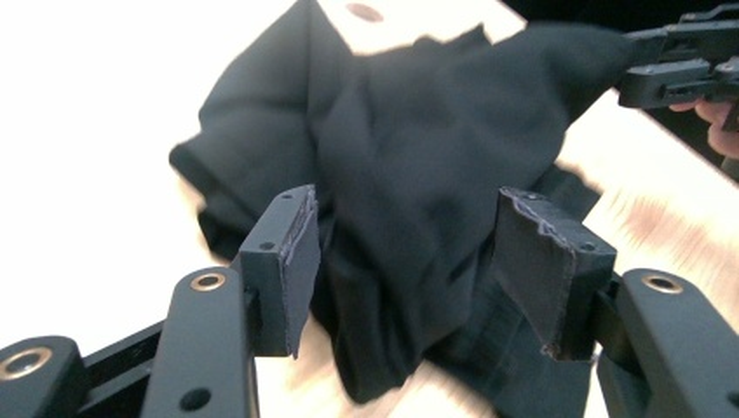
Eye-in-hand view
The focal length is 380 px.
Input: How far into the scene is point (x=218, y=103), counting from the camera? Answer in cm.
Output: 23.2 cm
Input: What is the depth value of point (x=27, y=93)? Answer in cm.
Output: 21.8 cm
Input: What's the distance to point (x=94, y=39) from the camera position? Answer in cm.
Output: 25.9 cm
Input: Which has the lower depth value, point (x=474, y=389) or point (x=628, y=359)?
Output: Point (x=628, y=359)
Input: I want to know how far point (x=722, y=206) is from the camera. Answer in cm.
Output: 40.3 cm
Input: Is the separation between point (x=253, y=293) and the camera under 5.3 cm?
Output: No
Input: Find the distance between point (x=722, y=206) and point (x=94, y=39). Answer in cm.
Output: 59.7 cm
